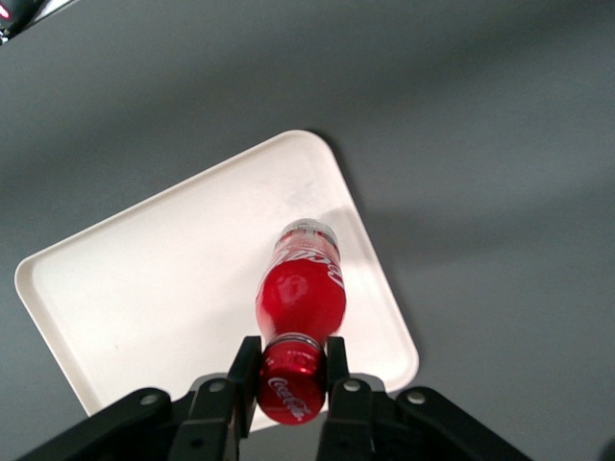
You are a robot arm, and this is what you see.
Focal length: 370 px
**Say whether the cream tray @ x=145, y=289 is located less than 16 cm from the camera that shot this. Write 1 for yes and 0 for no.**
0

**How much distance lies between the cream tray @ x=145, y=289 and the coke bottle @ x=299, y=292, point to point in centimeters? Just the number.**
26.0

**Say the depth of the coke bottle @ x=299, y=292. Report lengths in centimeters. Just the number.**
17.8

